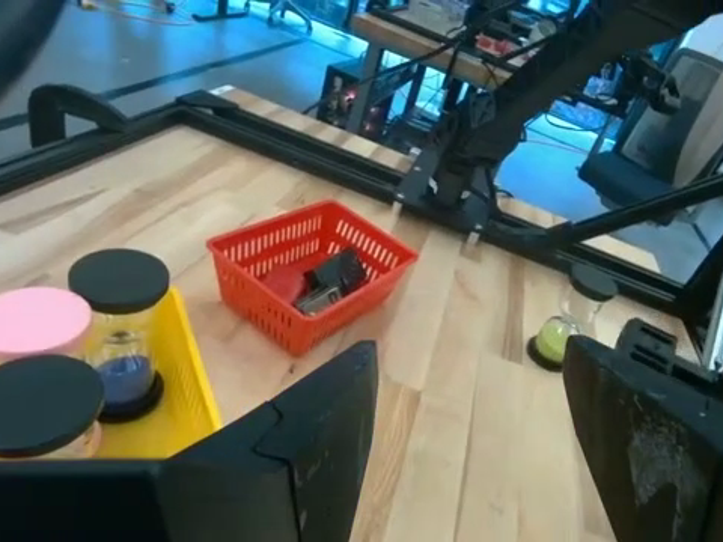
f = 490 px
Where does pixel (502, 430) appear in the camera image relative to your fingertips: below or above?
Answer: below
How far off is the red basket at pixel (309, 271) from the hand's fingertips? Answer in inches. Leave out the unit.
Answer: 13.6
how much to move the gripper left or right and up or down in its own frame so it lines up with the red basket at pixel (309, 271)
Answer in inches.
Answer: 4.7 left, then 3.5 down
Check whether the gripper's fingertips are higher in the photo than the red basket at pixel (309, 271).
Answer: no
